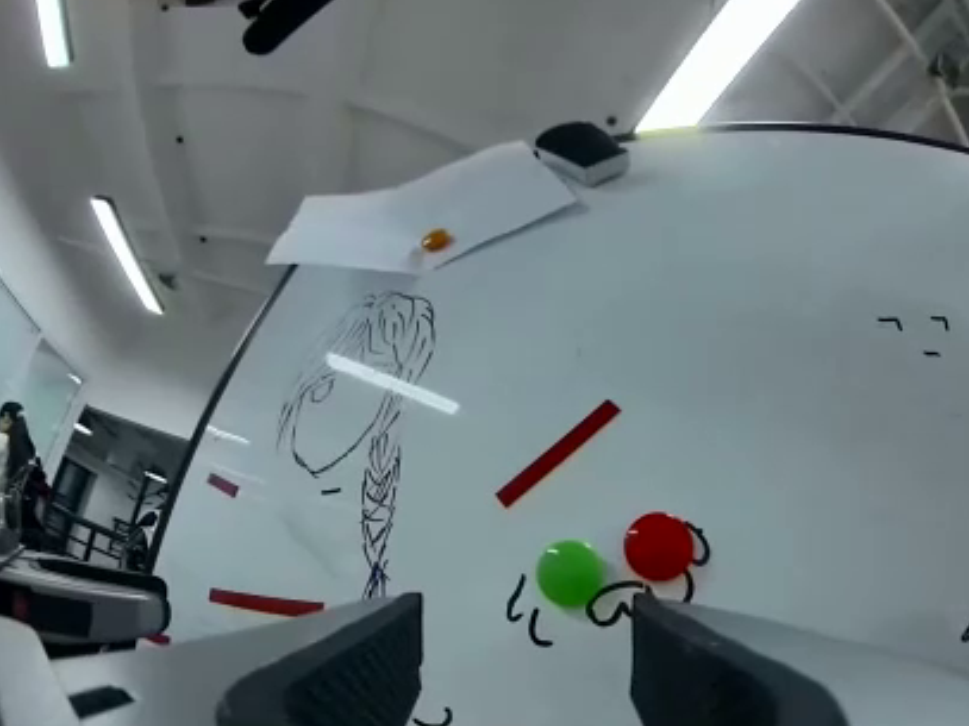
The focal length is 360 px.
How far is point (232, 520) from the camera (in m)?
0.236
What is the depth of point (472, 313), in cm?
26.5
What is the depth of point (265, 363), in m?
0.334
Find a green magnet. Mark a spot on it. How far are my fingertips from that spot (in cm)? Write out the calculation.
Where the fingertips would meet: pixel (503, 587), depth ≈ 10.7 cm
Green magnet: pixel (570, 572), depth ≈ 15.1 cm
Forward = object depth − fingertip depth = 15.1 − 10.7 = 4.4 cm
Right of the fingertips ≈ 2.6 cm
Down from the fingertips ≈ 1.5 cm
Distance = √(forward² + right² + down²) = √(4.4² + 2.6² + 1.5²) = 5.3 cm
